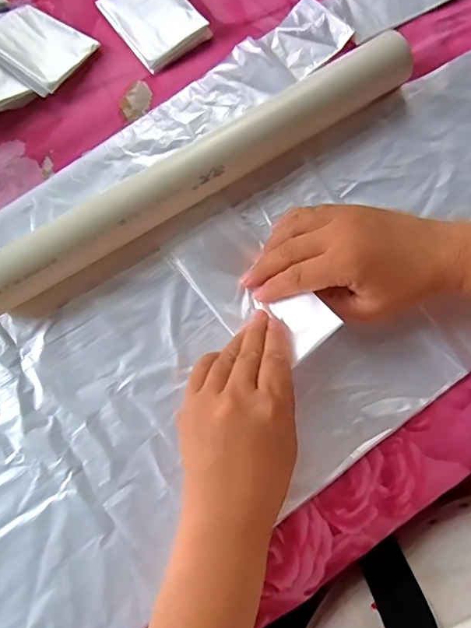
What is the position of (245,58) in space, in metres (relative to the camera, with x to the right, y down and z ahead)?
(0.008, -0.207, 0.355)

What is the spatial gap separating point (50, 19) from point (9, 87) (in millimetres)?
74

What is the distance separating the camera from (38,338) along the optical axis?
1.086 feet

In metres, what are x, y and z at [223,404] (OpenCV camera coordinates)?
(-0.007, 0.050, 0.252)

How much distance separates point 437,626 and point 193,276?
0.269m

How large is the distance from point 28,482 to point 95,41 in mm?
347

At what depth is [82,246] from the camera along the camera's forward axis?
31.0cm

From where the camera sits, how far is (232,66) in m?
0.357

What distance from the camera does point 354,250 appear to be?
270mm

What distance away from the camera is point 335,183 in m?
0.342

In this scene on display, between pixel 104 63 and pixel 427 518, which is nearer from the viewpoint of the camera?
pixel 427 518

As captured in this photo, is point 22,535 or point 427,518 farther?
point 427,518

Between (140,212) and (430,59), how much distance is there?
26.8cm

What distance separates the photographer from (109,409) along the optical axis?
319 millimetres

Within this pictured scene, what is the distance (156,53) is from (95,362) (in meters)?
0.254

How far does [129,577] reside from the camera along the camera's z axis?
0.989 ft

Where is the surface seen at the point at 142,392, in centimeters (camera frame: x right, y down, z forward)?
(-6.6, 5.5, 32.0)

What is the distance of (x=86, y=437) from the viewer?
316mm

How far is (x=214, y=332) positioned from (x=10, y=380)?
0.149 meters

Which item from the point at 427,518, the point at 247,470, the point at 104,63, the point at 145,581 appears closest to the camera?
the point at 247,470

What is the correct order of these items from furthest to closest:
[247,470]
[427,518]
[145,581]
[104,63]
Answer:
1. [104,63]
2. [427,518]
3. [145,581]
4. [247,470]

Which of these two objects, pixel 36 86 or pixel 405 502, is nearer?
pixel 405 502

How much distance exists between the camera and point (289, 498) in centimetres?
30.7
